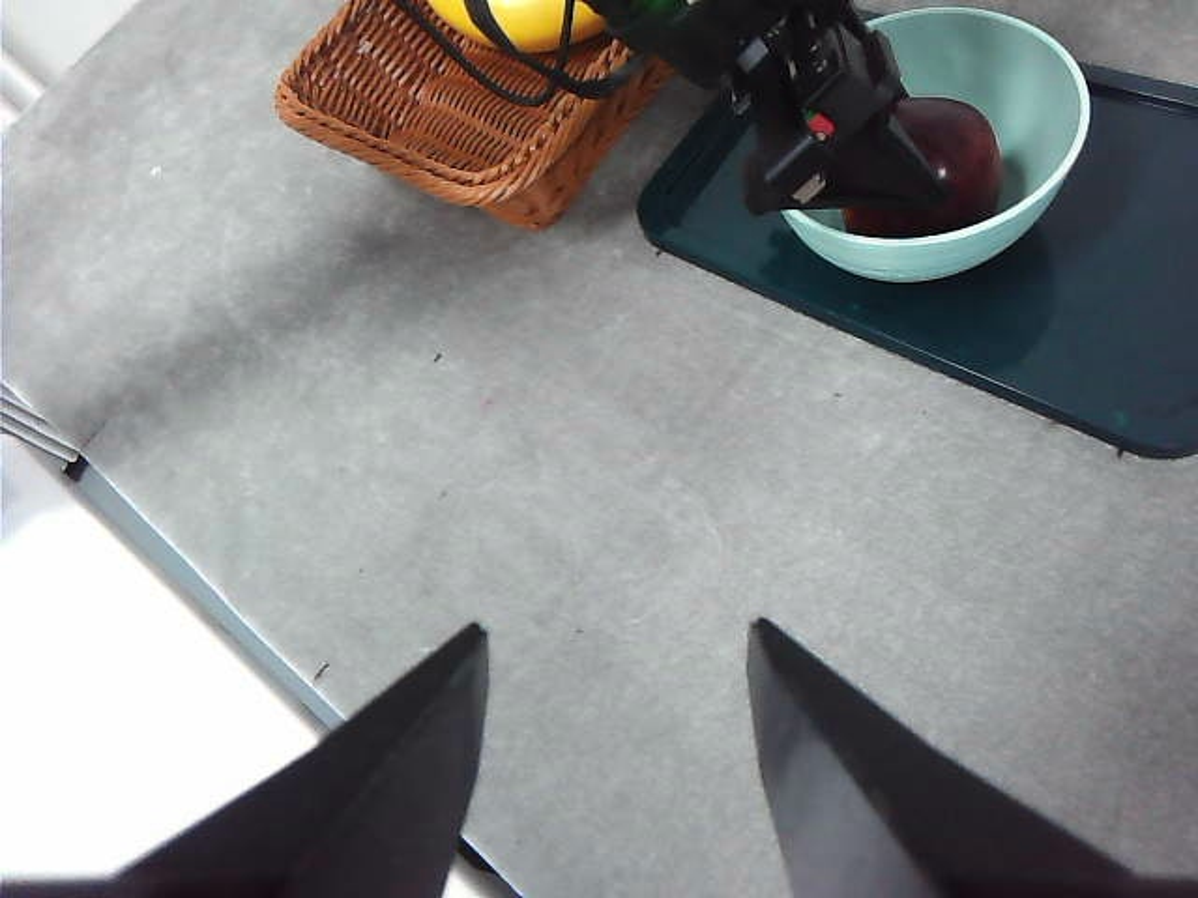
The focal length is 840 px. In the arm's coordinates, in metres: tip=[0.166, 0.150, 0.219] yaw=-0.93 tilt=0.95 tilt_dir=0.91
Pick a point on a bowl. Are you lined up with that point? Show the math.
Bowl: at (1049, 77)
Going straight down, the gripper lands at: (812, 818)
Gap right in the image ≈ 0.125 m
Gap up in the image ≈ 0.251 m
Image right, in the arm's axes = (cos(yaw), sin(yaw)) = (cos(-0.93), sin(-0.93)) = (0.598, -0.802)
Image up, in the arm's axes = (-sin(yaw), cos(yaw)) = (0.802, 0.598)
Move = gap right × image right + gap up × image up = 0.125 × (0.598, -0.802) + 0.251 × (0.802, 0.598) = (0.276, 0.050) m
Target = tip + move = (0.166, 0.150) + (0.276, 0.050) = (0.442, 0.200) m
Distance to move = √(0.276² + 0.050²) = 0.280 m
Lined up (within 0.02 m)? 0.280 ≥ 0.02, so no
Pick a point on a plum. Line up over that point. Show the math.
Plum: at (946, 158)
Going straight down, the gripper lands at: (812, 818)
Gap right in the image ≈ 0.081 m
Gap up in the image ≈ 0.218 m
Image right, in the arm's axes = (cos(yaw), sin(yaw)) = (cos(-0.93), sin(-0.93)) = (0.598, -0.802)
Image up, in the arm's axes = (-sin(yaw), cos(yaw)) = (0.802, 0.598)
Move = gap right × image right + gap up × image up = 0.081 × (0.598, -0.802) + 0.218 × (0.802, 0.598) = (0.223, 0.065) m
Target = tip + move = (0.166, 0.150) + (0.223, 0.065) = (0.389, 0.215) m
Distance to move = √(0.223² + 0.065²) = 0.232 m
Lined up to begin with (within 0.02 m)? 0.232 ≥ 0.02, so no
